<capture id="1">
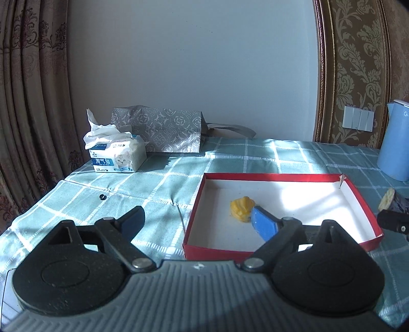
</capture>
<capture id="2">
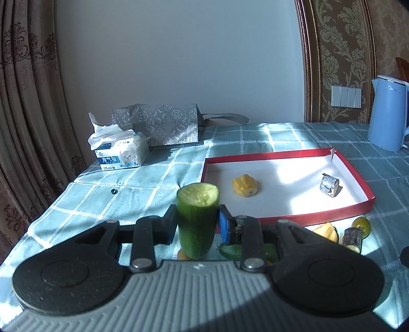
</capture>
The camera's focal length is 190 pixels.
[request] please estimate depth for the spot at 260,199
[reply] 0.320 m
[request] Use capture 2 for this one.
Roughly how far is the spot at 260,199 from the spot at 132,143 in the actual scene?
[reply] 0.334 m
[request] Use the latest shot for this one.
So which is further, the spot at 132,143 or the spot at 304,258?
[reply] the spot at 132,143
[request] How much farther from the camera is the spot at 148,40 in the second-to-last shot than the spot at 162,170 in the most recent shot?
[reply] 0.236 m
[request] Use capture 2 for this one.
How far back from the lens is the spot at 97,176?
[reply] 0.479 m
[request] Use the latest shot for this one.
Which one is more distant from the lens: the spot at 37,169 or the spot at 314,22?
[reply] the spot at 37,169
